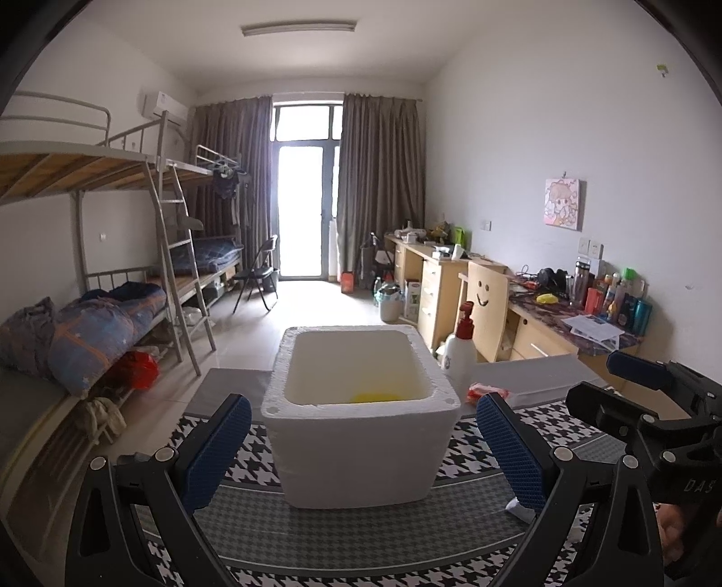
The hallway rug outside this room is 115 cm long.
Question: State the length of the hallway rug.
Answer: 115 cm

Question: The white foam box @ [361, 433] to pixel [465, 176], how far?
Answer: roughly 2.82 m

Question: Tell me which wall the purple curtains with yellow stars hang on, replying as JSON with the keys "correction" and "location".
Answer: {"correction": "The curtains are plain grey-brown, not purple with yellow stars.", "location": "the far wall, on either side of the glass door"}

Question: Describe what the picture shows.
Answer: It shows a dorm-like room seen past black gripper jaws, with an open container on a patterned cloth in front and beds and desks along the sides.

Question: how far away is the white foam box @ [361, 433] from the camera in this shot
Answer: roughly 0.22 m

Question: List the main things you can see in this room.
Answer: There are bunk beds, bedding, a ladder, curtains, a glass door, desks, chairs, a foam box, a pump bottle, a wall picture and black gripper parts.

